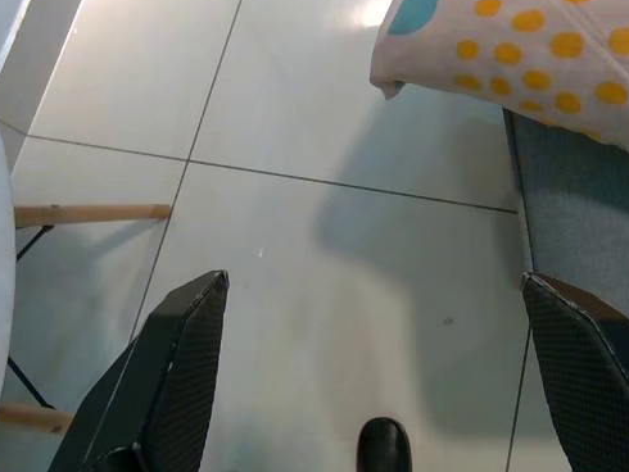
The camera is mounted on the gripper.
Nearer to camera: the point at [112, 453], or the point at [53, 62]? point at [112, 453]
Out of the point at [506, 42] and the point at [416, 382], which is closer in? point at [506, 42]
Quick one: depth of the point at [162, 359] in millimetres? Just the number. 80
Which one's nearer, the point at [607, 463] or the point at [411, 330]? point at [607, 463]
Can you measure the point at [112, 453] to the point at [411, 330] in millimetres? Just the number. 675
